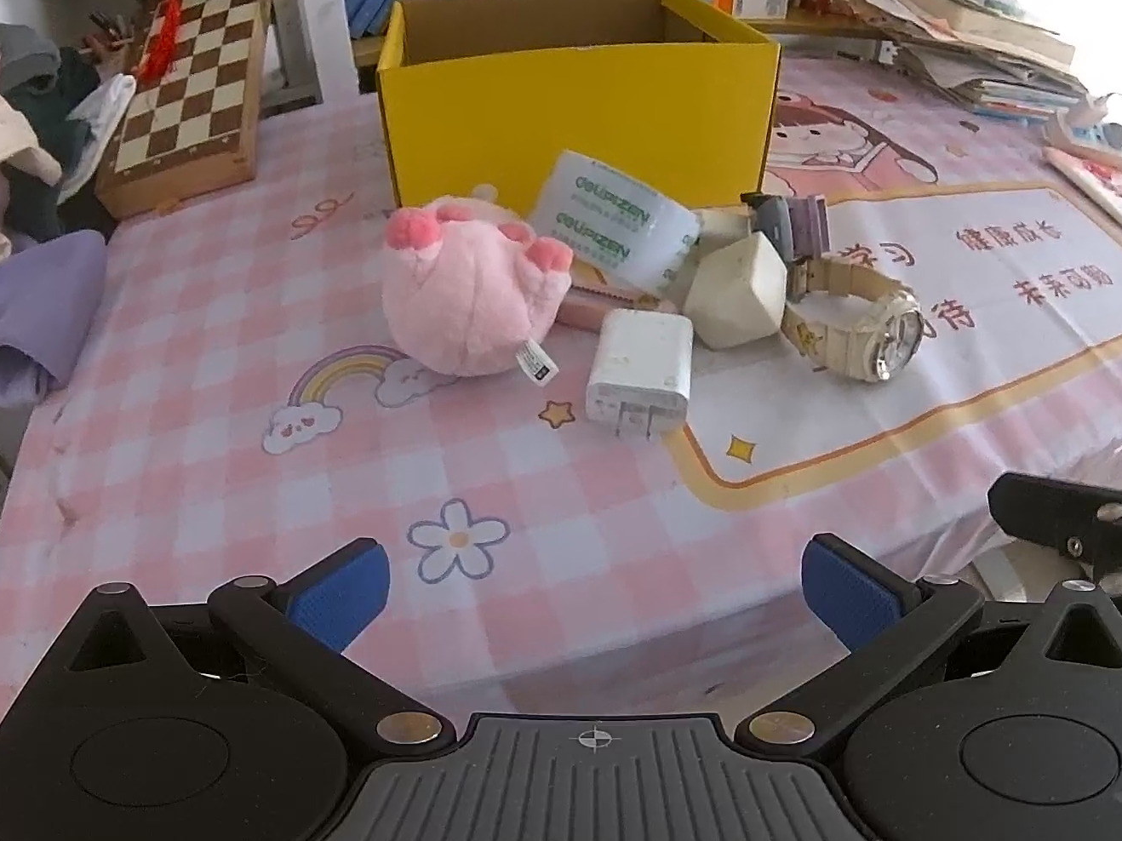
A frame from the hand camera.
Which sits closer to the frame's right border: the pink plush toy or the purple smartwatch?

The purple smartwatch

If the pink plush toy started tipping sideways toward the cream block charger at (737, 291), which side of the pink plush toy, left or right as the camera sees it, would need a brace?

Right

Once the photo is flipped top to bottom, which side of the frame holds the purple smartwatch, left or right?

Right

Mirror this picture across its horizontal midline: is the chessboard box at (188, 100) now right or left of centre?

Left

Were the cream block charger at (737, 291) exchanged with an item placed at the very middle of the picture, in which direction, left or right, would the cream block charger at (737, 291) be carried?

Left

